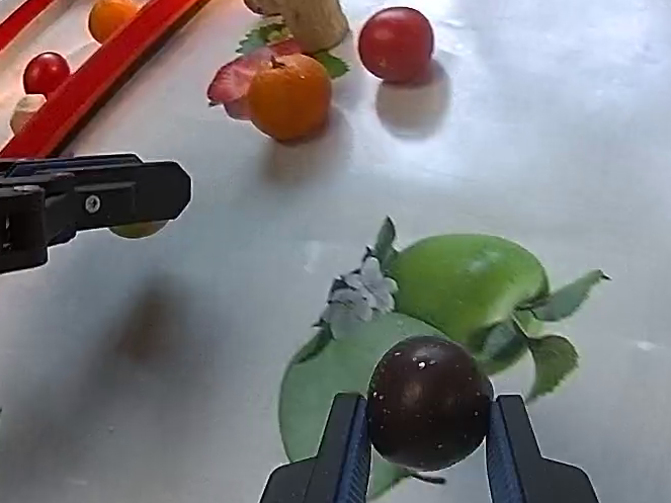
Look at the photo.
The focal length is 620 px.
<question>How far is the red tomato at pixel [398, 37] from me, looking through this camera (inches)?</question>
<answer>9.2 inches</answer>
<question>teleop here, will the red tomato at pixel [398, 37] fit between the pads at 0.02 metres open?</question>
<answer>No</answer>
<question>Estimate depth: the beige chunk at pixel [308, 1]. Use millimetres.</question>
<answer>261 millimetres</answer>
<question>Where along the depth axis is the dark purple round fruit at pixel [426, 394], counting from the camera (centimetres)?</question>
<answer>11.1 centimetres</answer>
